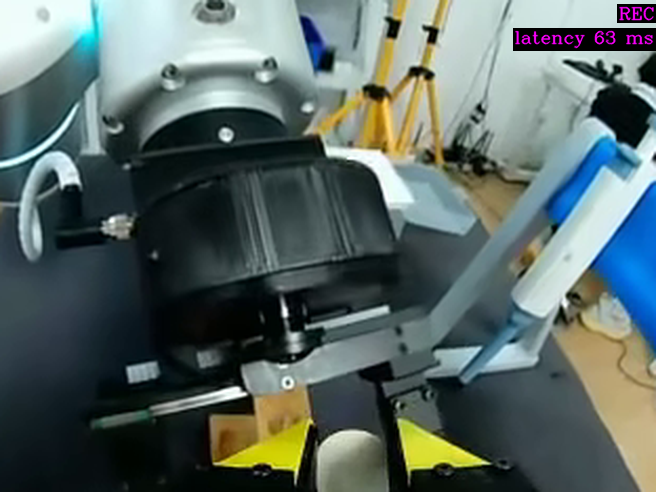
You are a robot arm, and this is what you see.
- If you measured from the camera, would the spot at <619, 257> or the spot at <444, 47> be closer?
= spot at <619, 257>
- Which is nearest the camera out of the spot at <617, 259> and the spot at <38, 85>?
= spot at <38, 85>
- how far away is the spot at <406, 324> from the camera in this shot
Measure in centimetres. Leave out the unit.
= 16.4
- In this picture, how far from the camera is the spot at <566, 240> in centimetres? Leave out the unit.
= 23.1
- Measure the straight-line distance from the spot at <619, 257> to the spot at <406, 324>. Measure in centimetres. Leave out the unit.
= 15.7
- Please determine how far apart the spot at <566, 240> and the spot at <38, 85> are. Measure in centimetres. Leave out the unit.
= 29.7
